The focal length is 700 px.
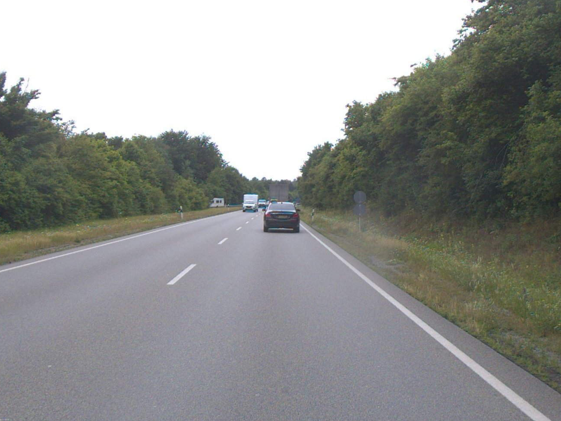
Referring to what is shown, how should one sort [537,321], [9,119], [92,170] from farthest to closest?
[92,170] → [9,119] → [537,321]

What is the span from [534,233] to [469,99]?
4654mm

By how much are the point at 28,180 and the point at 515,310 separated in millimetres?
39336

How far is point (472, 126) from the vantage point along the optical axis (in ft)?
86.8

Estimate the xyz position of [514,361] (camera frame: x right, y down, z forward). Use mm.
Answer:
(2279, 1394, 6788)

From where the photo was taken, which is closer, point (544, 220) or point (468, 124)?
point (544, 220)

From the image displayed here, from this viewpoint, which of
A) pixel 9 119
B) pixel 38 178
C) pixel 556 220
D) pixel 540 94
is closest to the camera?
pixel 556 220

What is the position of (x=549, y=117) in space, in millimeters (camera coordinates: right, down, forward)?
(6858, -2253, 17665)

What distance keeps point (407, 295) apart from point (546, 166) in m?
7.32

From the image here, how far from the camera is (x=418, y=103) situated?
33050mm

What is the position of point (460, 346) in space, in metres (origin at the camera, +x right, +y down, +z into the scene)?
(1.92, 1.38, 7.46)

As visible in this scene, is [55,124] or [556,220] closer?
[556,220]

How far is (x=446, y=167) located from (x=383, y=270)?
1349 cm

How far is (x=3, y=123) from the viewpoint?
177 feet

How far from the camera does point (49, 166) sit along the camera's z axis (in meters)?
50.6

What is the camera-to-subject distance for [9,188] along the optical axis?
39.7 metres

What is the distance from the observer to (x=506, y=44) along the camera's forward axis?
67.9ft

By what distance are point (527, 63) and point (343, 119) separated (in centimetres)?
5812

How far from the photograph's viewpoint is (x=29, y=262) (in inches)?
665

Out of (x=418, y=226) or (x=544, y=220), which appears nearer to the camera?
(x=544, y=220)

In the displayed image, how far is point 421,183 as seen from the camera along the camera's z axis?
35.9 m

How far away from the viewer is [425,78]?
32.0 metres

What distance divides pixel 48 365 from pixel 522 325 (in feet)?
19.1
